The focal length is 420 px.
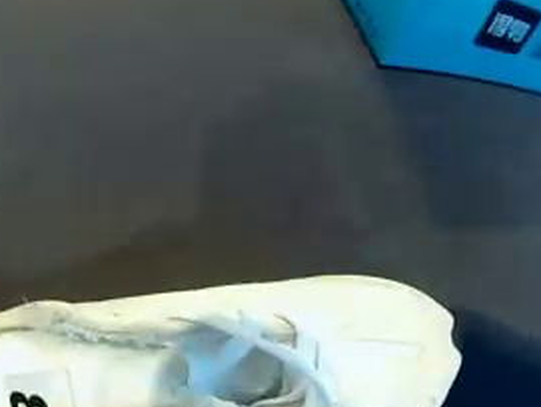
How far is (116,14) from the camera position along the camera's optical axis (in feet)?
1.07

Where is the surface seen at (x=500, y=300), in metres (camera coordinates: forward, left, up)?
(0.257, -0.163, -0.057)

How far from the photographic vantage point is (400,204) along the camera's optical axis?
0.28 m

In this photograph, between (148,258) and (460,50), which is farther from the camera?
(460,50)

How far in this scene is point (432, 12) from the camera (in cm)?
28.2

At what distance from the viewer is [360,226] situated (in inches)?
10.32

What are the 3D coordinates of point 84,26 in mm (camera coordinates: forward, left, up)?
(316, 148, 160)

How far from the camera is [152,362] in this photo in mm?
116

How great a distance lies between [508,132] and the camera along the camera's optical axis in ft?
1.09

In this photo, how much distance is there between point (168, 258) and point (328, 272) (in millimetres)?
93

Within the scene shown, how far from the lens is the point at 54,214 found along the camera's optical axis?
235 millimetres

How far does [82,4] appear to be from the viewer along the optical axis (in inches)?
13.03

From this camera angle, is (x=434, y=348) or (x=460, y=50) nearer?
(x=434, y=348)

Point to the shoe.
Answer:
(162, 378)

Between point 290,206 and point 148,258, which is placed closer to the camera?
point 148,258

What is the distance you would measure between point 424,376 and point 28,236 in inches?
9.11

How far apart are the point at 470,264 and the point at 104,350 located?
241 millimetres

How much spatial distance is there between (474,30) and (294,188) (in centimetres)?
21.0
